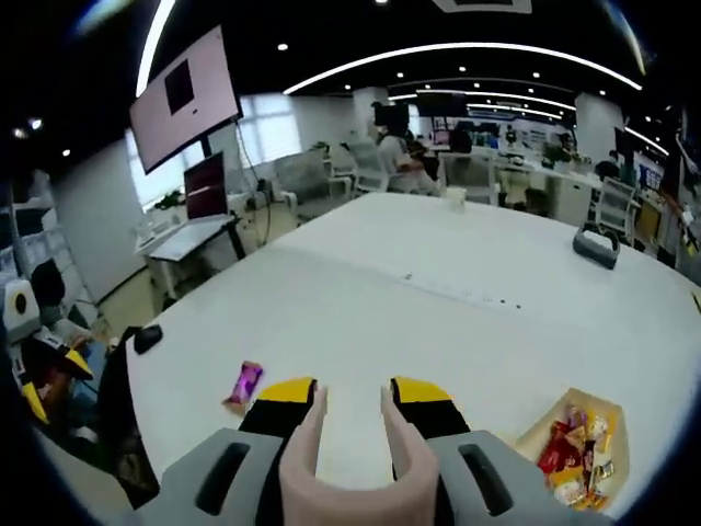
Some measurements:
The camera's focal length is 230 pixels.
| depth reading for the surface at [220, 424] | 0.8 ft |
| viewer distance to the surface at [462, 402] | 0.8 ft |
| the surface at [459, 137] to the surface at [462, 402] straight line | 6.1 ft |
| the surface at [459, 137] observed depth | 4.8 ft |
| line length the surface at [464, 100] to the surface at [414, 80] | 11.9 ft |
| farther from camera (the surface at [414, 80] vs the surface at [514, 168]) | the surface at [414, 80] |
